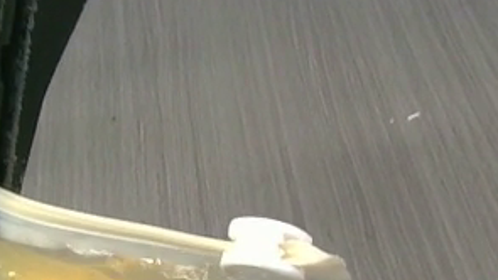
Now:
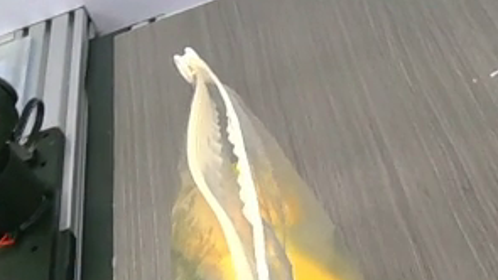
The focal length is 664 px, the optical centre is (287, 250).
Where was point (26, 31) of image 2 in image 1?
out of view
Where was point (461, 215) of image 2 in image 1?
[361, 262]
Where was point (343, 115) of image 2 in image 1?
[254, 137]
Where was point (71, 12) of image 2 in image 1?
out of view
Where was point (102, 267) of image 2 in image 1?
out of view
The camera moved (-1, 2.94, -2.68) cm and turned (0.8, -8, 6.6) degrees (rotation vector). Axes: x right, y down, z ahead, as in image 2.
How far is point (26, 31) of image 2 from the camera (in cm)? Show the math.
Match in image 1: out of view, so can't triangulate
Estimated depth ≈ 77.1 cm
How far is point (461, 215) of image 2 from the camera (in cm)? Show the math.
Match in image 1: (361, 262)
Lens distortion: small
Without the rotation = (361, 262) rotated by (-0.8, 8, -6.6) degrees = (458, 257)
Shift in y = 257 - 215 = 42 px
Pixels from centre = 257 - 250 = 7 px
Depth = (focal length × move down - pixels from centre × move ahead) / shift = (664 × 2.94 - 7 × (-2.68)) / 42 = (1952.16 - (-18.76)) / 42 = 1970.92 / 42 = 46.9 cm
